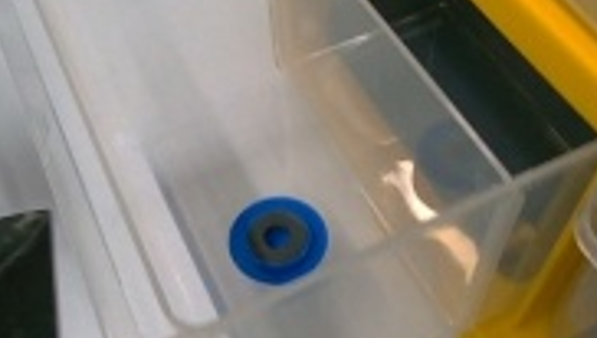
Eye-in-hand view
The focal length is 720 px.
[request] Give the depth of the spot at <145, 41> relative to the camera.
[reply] Maybe 228 millimetres.
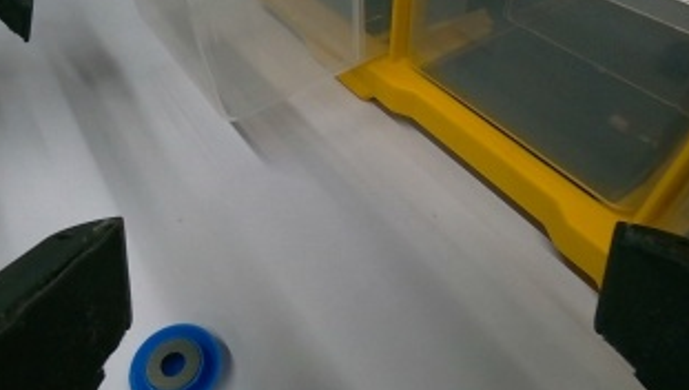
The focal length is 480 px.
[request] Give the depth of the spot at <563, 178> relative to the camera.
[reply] Maybe 179 millimetres.
